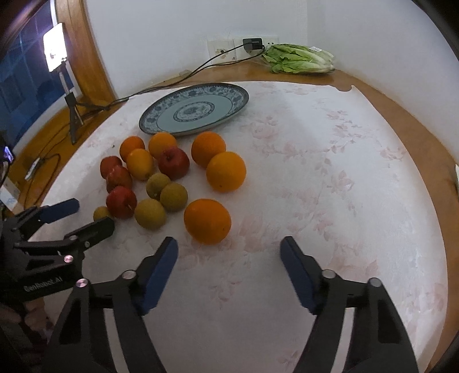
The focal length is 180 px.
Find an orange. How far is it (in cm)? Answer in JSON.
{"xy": [208, 220], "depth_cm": 11.5}
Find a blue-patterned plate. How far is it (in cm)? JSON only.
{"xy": [193, 109], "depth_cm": 26.0}
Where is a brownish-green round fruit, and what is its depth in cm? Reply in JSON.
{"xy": [149, 213], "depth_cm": 13.3}
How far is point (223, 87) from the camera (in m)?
0.28
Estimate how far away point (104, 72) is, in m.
0.34
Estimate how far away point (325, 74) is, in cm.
37.1
